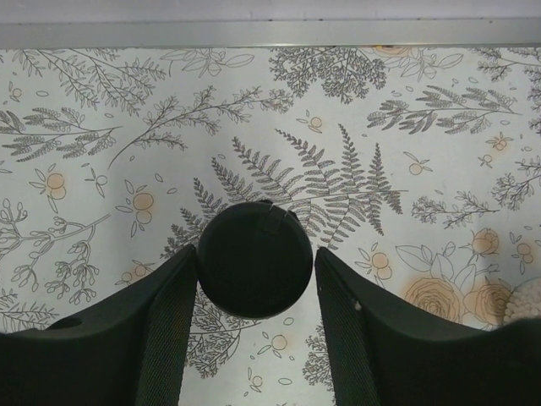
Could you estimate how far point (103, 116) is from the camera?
238mm

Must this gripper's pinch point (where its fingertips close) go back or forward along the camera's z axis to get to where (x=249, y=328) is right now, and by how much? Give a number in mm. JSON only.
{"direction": "forward", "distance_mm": 71}

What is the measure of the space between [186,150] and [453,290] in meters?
0.195

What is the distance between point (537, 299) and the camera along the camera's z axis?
0.694 feet

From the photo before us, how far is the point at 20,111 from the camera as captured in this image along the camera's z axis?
23.5cm

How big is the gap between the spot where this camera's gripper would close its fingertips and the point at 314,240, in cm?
9.0

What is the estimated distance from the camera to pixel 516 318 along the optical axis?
22.8 centimetres

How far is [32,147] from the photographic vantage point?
0.759 ft

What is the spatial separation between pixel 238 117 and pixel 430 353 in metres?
0.213

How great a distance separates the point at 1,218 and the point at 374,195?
239mm

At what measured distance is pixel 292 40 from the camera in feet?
0.853

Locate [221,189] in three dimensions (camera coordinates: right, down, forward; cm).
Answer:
(-3.2, -0.9, 23.5)

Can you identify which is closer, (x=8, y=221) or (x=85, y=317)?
(x=85, y=317)

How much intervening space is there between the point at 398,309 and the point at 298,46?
221 mm

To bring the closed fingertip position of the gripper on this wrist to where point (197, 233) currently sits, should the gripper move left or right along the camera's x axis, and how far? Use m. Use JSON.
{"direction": "left", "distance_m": 0.041}

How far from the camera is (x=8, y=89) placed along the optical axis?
237 millimetres

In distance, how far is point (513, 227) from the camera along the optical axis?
0.243m

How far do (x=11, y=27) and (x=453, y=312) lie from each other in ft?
1.160

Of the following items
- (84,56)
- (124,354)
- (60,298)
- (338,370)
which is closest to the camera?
(124,354)

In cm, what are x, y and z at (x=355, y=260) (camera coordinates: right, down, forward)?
(5.4, 3.7, 23.2)

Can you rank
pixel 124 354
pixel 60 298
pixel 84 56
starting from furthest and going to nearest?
1. pixel 84 56
2. pixel 60 298
3. pixel 124 354

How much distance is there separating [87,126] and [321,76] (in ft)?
0.530

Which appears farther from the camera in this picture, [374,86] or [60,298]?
[374,86]

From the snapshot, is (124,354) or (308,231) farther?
(308,231)

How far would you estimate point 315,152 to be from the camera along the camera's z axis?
24.3 centimetres

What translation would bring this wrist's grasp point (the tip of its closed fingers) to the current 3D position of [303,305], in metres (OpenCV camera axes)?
(0.025, 0.043, 0.076)

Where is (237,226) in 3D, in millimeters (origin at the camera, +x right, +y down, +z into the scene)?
(-11, 8, 124)
